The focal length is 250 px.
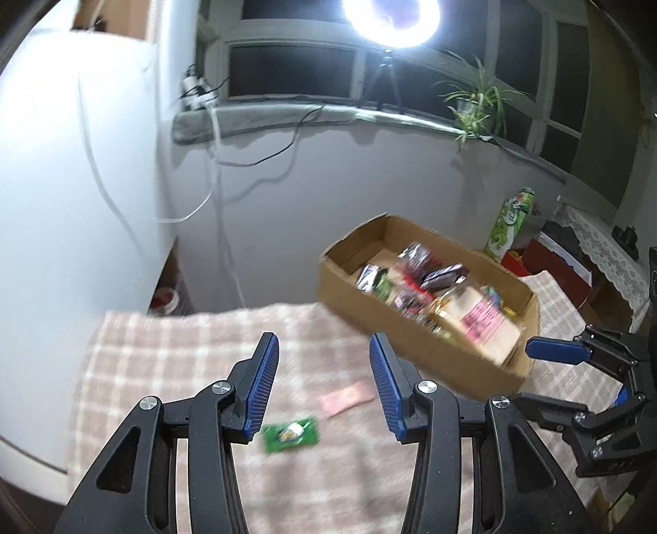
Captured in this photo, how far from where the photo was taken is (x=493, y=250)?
87.6 centimetres

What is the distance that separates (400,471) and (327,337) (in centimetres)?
16.0

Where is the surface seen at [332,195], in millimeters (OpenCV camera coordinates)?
(11, -186, 646)

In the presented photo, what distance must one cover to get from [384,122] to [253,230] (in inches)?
17.36

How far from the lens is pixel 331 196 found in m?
0.647

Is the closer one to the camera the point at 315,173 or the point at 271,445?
the point at 271,445

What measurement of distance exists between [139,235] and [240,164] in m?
0.283

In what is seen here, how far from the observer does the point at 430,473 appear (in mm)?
42

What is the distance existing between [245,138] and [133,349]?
0.487 meters

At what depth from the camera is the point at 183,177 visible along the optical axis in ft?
1.706

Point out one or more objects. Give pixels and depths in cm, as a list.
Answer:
- cardboard box (342, 284): 25.8 cm
- green carton (511, 222): 76.8 cm
- green packet (291, 433): 17.9 cm
- checked cloth (172, 354): 22.0 cm
- potted plant (478, 106): 51.2 cm
- pink packet (346, 399): 20.9 cm

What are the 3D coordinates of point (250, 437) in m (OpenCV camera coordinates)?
(-0.024, 0.052, 0.063)

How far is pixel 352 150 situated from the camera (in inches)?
22.84

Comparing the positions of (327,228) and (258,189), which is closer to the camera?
(258,189)

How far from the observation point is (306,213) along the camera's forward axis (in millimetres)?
663

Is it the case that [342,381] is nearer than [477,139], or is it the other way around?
[342,381]

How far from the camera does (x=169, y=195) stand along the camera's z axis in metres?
0.535

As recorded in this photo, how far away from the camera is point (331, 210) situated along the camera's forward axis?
2.207ft
